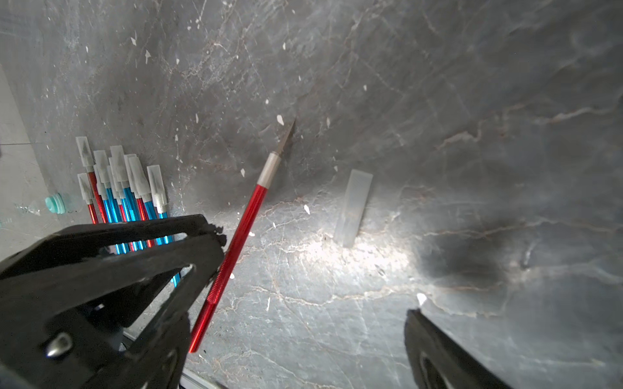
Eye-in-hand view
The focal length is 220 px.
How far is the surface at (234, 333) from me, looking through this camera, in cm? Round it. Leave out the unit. 23
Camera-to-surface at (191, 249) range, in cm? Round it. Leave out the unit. 11
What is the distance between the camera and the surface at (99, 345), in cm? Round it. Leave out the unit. 8
